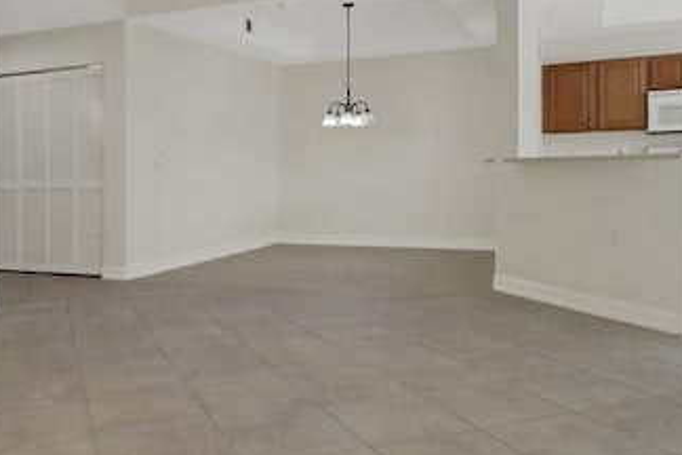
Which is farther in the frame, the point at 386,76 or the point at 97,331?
the point at 386,76

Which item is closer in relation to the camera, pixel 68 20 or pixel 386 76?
pixel 68 20

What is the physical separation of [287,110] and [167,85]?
285cm

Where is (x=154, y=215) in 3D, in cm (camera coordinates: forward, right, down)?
(663, -200, -13)

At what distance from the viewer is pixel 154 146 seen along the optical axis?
21.6ft

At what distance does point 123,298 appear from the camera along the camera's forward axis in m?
5.32

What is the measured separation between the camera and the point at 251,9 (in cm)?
593

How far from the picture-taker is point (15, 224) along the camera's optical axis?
6.83 metres

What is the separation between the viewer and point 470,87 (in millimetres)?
8636

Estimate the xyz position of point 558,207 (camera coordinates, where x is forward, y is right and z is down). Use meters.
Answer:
(5.13, 1.68, -0.16)

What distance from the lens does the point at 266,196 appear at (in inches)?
360

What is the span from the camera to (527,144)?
5452 mm

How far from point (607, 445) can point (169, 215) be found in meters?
5.35

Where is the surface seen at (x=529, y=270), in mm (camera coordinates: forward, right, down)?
(5443, 1537, 349)

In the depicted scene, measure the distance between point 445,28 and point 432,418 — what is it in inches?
232

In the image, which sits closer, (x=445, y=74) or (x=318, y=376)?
(x=318, y=376)

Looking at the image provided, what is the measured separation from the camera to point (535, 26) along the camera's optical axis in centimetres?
540

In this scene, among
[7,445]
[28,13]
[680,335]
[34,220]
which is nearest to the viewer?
[7,445]

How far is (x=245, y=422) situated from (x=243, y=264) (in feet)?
15.6

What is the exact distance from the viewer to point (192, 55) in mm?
7211

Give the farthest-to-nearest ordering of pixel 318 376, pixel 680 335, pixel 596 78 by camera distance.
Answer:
pixel 596 78
pixel 680 335
pixel 318 376

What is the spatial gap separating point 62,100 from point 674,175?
563 centimetres

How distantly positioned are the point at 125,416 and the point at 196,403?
318 mm
